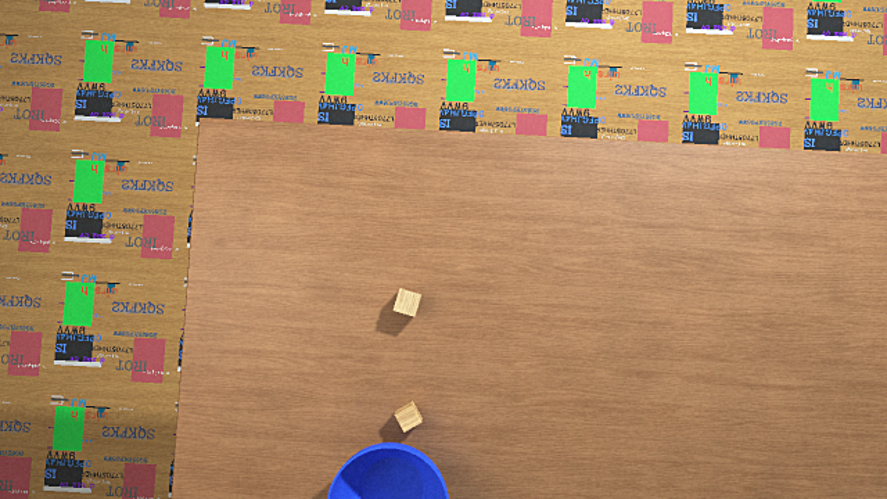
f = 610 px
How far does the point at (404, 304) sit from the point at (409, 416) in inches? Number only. 5.9
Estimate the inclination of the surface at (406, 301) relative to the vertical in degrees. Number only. 89
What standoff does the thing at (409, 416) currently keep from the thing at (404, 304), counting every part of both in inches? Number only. 4.6
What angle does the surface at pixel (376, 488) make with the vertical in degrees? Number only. 90
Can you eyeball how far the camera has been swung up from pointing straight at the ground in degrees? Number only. 3
